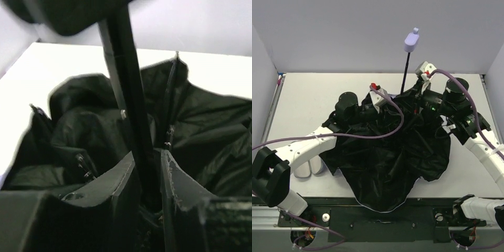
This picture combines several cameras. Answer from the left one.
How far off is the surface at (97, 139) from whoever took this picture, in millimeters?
297 millimeters from the camera.
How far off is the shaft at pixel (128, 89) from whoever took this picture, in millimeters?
85 millimeters from the camera.
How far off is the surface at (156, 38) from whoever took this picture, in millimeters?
664 millimeters from the camera.
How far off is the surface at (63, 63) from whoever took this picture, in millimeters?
661 millimeters from the camera.
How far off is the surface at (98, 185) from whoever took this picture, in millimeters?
88 millimeters from the camera.
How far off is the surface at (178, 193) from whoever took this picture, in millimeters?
76 millimeters from the camera.
